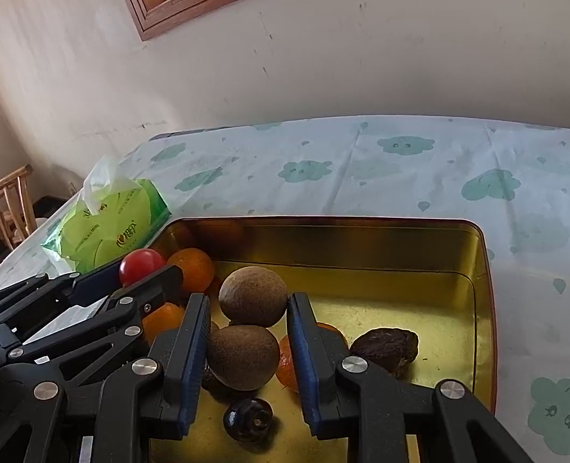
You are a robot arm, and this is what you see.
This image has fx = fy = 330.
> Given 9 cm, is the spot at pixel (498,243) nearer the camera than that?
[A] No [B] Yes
[A] No
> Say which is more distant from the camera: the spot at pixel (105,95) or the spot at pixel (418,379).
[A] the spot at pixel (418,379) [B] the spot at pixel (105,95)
[B] the spot at pixel (105,95)
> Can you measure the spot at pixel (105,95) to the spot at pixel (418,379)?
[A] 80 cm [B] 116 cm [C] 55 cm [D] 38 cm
[B] 116 cm
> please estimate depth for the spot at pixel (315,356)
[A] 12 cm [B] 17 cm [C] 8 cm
[C] 8 cm
